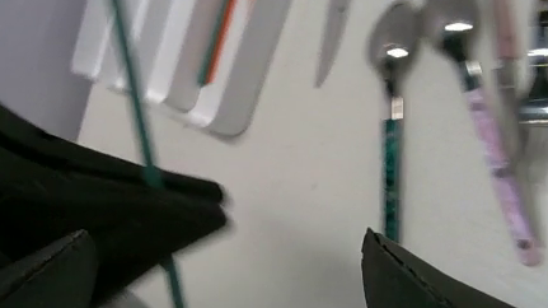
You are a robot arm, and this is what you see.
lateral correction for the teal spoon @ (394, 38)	right
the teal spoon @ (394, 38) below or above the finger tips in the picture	above
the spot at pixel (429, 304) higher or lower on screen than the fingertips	lower
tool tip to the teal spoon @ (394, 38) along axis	0.242 meters
